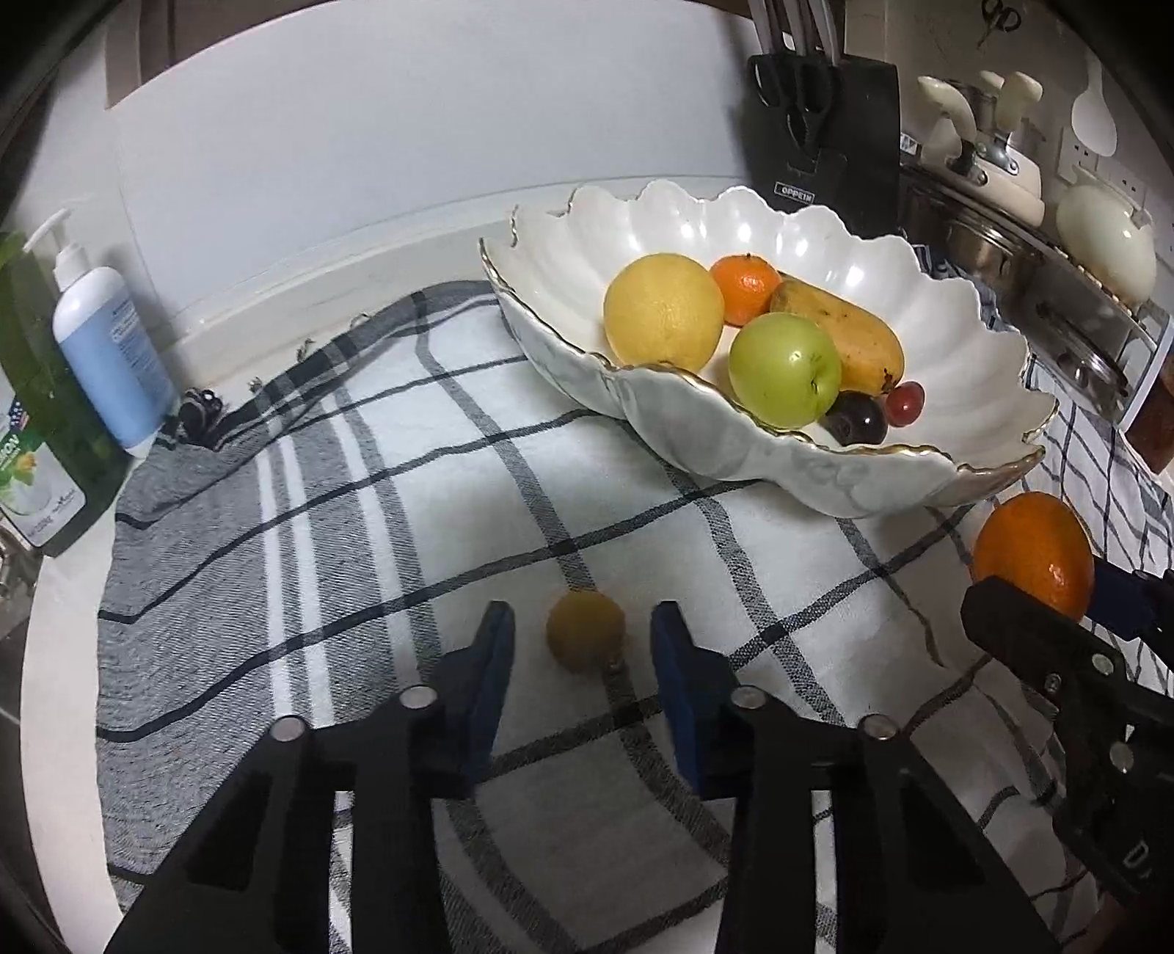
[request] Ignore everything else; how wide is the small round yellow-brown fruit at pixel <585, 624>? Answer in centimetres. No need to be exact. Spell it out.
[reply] Two centimetres.
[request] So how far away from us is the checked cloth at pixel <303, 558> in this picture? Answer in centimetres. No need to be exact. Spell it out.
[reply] Fifteen centimetres.
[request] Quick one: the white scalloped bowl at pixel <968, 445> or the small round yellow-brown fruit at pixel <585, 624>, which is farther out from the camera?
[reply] The white scalloped bowl.
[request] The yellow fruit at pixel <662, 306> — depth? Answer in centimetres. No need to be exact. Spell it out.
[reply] Seventeen centimetres.
